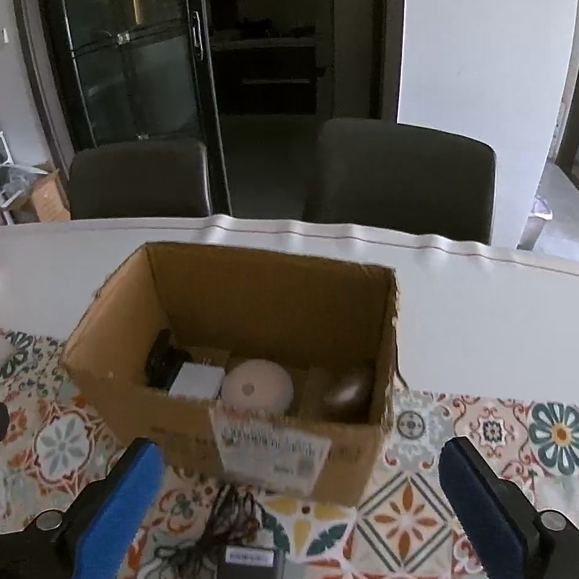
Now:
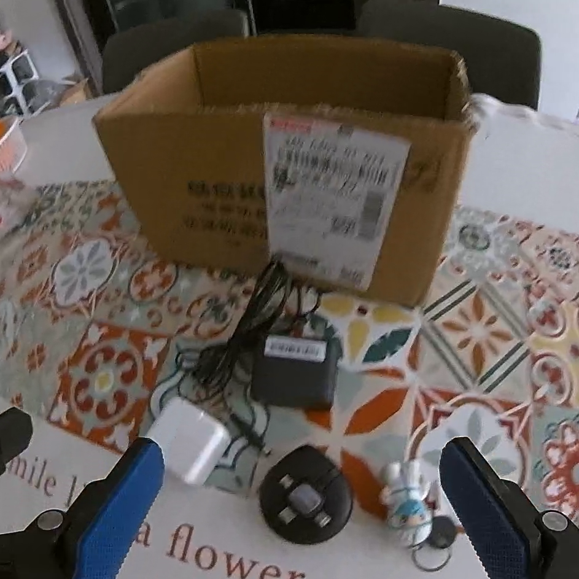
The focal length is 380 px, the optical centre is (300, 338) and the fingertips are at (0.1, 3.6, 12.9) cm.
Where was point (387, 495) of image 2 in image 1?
out of view
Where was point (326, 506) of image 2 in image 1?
out of view
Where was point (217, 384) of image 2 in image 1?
[190, 574]
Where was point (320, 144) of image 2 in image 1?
[258, 432]
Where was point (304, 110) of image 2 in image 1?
[243, 411]
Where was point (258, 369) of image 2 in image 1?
[222, 567]
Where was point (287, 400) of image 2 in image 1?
out of view
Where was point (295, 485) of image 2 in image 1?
out of view
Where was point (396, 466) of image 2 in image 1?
out of view
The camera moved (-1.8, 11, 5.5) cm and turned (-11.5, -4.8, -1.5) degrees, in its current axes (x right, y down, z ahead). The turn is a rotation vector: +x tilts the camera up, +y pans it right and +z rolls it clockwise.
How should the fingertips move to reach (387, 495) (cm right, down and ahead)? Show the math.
In image 1: out of view, so can't triangulate
Estimated depth ≈ 20.2 cm
Right of the camera ≈ 5.0 cm
Down from the camera ≈ 9.1 cm
From the fingertips = (right, down, depth) - fingertips = (5.0, 9.1, 20.2) - (0.1, 3.6, 12.9) = (4.9, 5.5, 7.3) cm
Between the fingers? no
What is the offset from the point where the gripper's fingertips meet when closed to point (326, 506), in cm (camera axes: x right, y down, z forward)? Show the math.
In image 1: out of view, so can't triangulate
Estimated depth ≈ 19.5 cm
Right of the camera ≈ 1.5 cm
Down from the camera ≈ 9.3 cm
From the fingertips = (right, down, depth) - fingertips = (1.5, 9.3, 19.5) - (0.1, 3.6, 12.9) = (1.4, 5.7, 6.6) cm
Between the fingers? no
